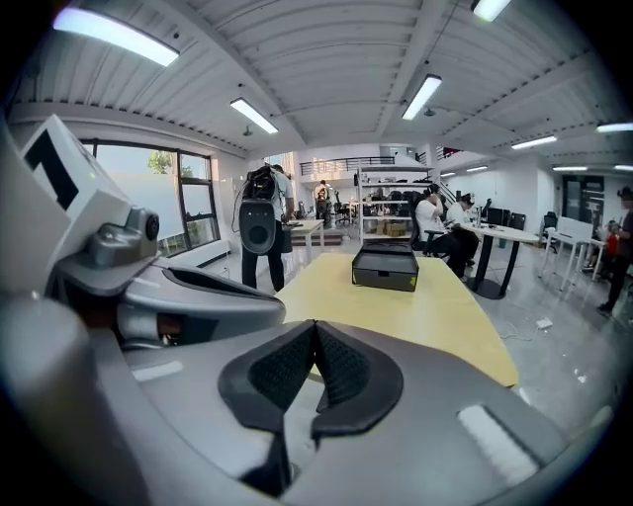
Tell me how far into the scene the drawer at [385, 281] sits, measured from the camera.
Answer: 127.8 cm
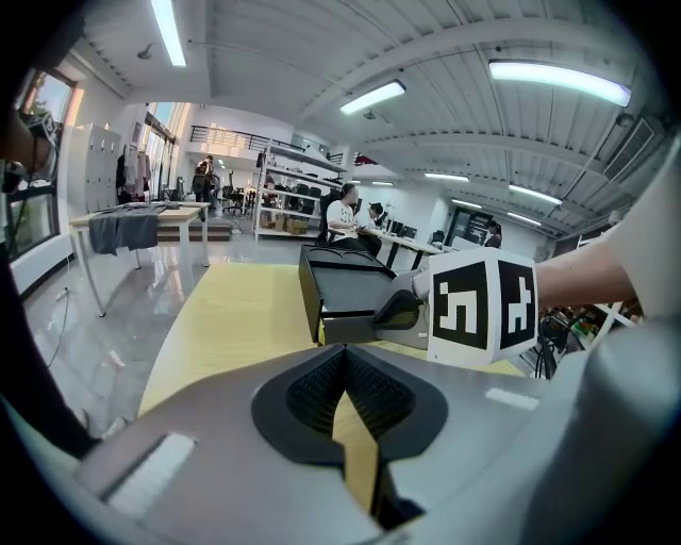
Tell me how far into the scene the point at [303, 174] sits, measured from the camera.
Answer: 809.5 cm
